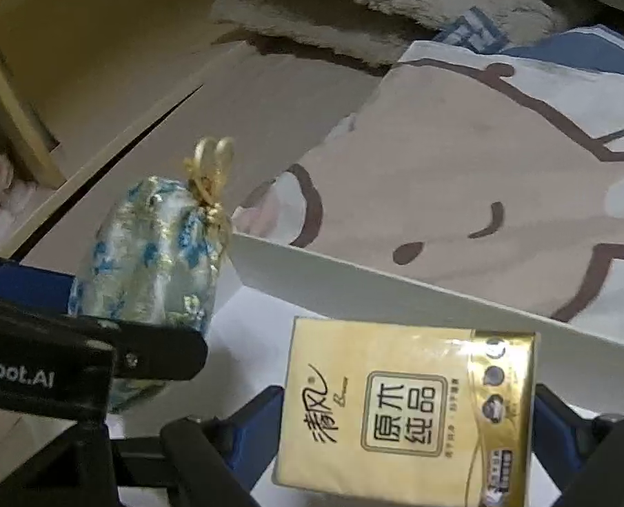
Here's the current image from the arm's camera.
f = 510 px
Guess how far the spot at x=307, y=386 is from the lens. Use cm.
13.9 cm

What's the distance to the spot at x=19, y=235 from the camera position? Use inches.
22.3 in

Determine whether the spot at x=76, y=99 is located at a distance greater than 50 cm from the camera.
yes

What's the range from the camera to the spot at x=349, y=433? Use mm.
130 mm

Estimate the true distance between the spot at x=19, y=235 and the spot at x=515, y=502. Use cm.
62.4 cm

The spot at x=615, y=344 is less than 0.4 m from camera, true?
yes

